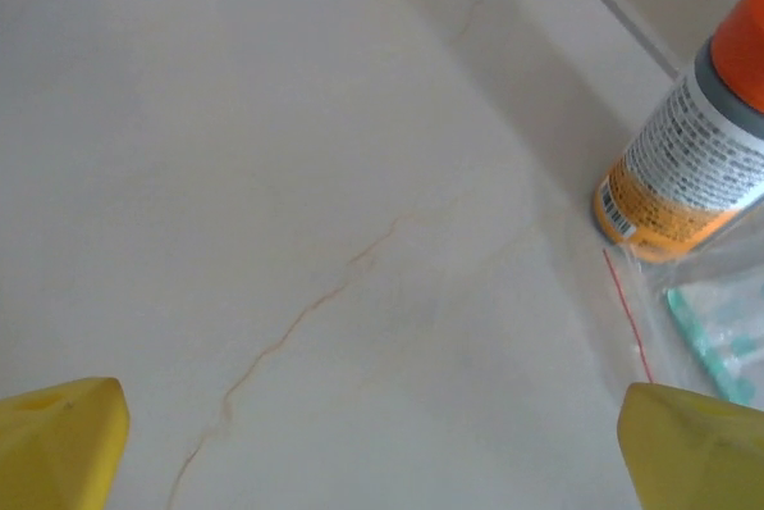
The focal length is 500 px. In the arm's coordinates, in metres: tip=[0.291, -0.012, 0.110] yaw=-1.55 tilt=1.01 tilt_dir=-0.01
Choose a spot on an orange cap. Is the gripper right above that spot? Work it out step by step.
Orange cap: at (750, 45)
Where the gripper would land: (360, 462)
Gap right in the picture ≈ 0.112 m
Gap up in the picture ≈ 0.105 m
Picture right, in the arm's axes = (cos(yaw), sin(yaw)) = (cos(-1.55), sin(-1.55)) = (0.021, -1.000)
Picture up, in the arm's axes = (-sin(yaw), cos(yaw)) = (1.000, 0.021)
Move = gap right × picture right + gap up × picture up = 0.112 × (0.021, -1.000) + 0.105 × (1.000, 0.021) = (0.107, -0.110) m
Target = tip + move = (0.291, -0.012) + (0.107, -0.110) = (0.398, -0.122) m
Length of the move = √(0.107² + (-0.110)²) = 0.153 m
Lined up (within 0.02 m)? 0.153 ≥ 0.02, so no
